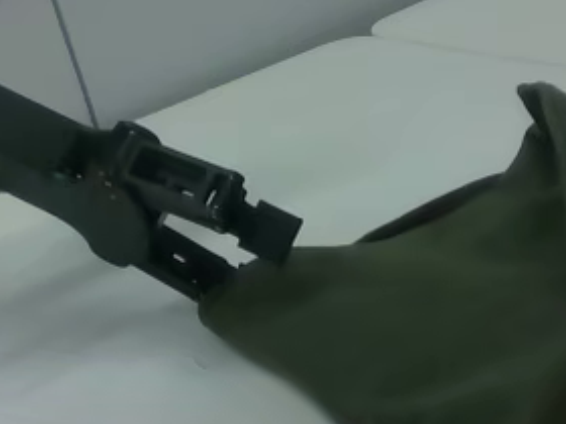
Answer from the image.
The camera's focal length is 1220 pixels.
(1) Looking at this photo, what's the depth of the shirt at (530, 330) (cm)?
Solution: The shirt at (530, 330) sits about 44.0 cm away.
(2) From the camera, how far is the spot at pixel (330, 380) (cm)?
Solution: The camera is 43.2 cm from the spot at pixel (330, 380).
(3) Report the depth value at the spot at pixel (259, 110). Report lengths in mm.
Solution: Its depth is about 803 mm.
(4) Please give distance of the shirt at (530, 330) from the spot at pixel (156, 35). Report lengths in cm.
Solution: Close to 49.2 cm.
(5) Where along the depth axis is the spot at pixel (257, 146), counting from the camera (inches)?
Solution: I'd say 28.9 in.
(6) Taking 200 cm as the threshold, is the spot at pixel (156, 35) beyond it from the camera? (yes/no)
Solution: no
